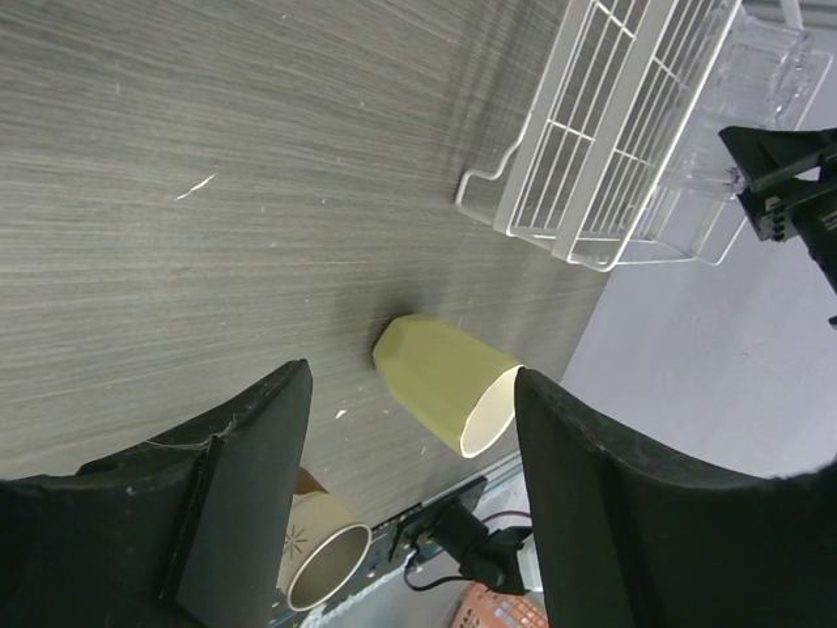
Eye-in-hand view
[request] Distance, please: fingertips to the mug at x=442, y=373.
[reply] ~22.9 centimeters
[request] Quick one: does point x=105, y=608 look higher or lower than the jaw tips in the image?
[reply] lower
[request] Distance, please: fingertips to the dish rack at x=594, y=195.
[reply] ~24.5 centimeters
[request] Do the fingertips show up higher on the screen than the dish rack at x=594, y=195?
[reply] no
